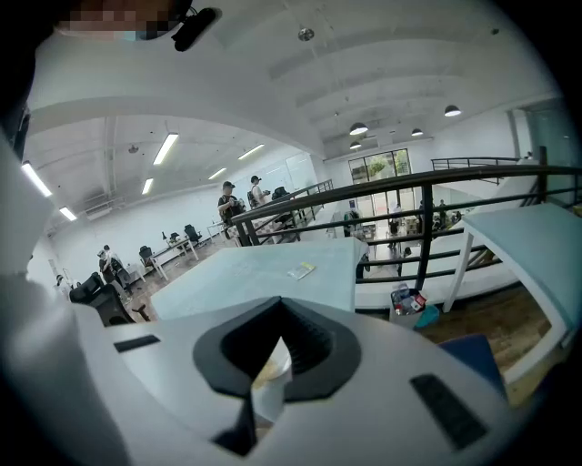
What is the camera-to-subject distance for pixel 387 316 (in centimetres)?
80.8

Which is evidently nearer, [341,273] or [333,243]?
[341,273]

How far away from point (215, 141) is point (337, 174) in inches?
185.40

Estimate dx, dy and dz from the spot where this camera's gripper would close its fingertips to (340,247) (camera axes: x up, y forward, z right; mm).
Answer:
(-22, 550, 288)

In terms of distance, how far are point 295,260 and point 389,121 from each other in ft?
21.176

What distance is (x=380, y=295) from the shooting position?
0.933 metres

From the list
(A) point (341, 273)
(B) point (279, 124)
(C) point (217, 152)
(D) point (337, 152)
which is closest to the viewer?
(A) point (341, 273)

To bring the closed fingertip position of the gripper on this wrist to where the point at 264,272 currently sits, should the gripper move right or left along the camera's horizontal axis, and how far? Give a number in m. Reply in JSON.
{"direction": "left", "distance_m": 0.092}

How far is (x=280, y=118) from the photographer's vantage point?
2174 mm

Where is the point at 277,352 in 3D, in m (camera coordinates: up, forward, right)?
(-0.289, 0.267, -0.015)

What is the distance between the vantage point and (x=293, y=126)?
8.687 ft

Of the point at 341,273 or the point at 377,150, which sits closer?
the point at 341,273

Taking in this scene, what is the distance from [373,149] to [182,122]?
6.215 metres

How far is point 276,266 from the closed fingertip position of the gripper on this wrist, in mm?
584

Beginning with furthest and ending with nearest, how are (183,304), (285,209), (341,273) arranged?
(285,209) > (183,304) > (341,273)

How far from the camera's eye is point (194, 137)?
9.176ft

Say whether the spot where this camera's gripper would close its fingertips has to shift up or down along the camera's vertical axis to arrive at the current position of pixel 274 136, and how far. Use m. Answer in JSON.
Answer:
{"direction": "up", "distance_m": 1.763}

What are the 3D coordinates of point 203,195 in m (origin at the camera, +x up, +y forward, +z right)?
(1.553, 5.198, -3.402)

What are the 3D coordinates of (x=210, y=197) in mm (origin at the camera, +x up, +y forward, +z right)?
(1512, 5418, -3171)

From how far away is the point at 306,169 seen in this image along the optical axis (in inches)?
172.21

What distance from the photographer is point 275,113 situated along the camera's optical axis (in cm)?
200.9

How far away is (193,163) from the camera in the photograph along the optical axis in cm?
398.1

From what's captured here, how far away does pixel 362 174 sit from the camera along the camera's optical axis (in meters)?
4.986

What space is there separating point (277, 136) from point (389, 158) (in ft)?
16.500

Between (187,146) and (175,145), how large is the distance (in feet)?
1.330

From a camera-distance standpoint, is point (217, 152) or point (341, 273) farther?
point (217, 152)

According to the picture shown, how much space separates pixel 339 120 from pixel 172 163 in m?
5.903
